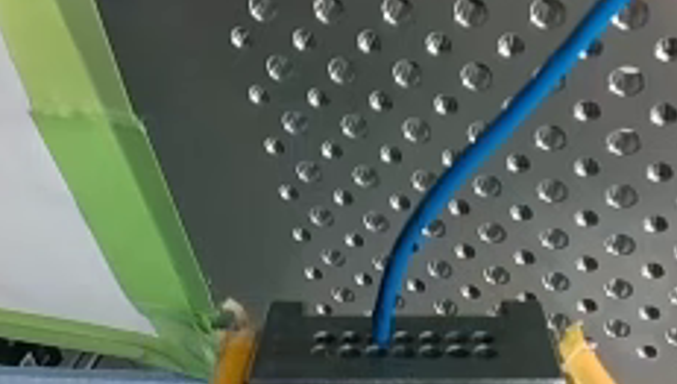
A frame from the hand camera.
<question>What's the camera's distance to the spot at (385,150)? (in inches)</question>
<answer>It's 11.2in away.</answer>
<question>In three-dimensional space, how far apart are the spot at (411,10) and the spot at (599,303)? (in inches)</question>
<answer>That's roughly 4.8in.</answer>
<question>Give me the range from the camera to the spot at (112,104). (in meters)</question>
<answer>Roughly 0.309m.</answer>
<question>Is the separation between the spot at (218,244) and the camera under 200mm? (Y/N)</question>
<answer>N</answer>
